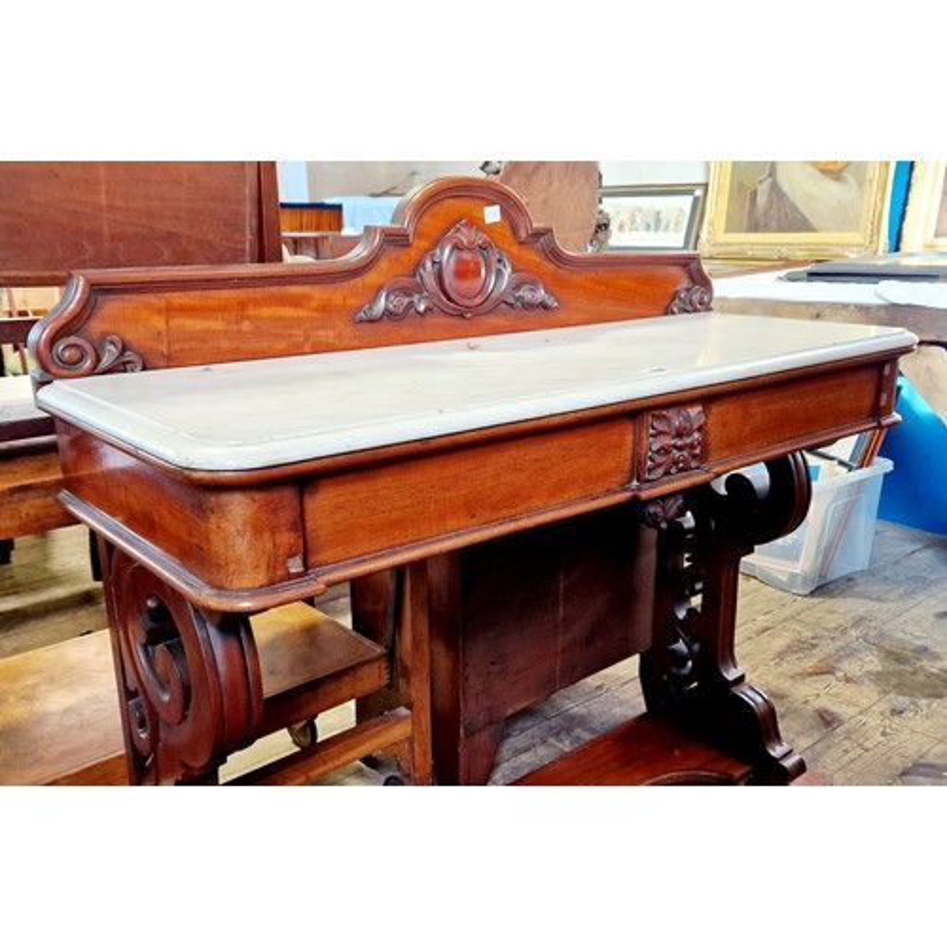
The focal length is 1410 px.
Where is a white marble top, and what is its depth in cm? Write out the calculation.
Pixel: (440, 389)
Edge pixels: (53, 411), (910, 336)
Size in the image = √((910 - 53)² + (411 - 336)²) = 860 px
Actual size ≈ 108.3 cm
Distance from the camera = focal length · actual size / size in the image = 1410 · 108.3 / 860 = 177.6 cm
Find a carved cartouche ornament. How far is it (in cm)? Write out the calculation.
Pixel: (459, 281)
Edge pixels: (360, 309), (535, 277)
Size in the image = √((535 - 360)² + (309 - 277)²) = 178 px
Actual size ≈ 26.7 cm
Distance from the camera = focal length · actual size / size in the image = 1410 · 26.7 / 178 = 211.5 cm
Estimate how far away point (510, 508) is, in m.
1.758
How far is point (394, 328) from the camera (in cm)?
208.0
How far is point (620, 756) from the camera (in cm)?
268.0
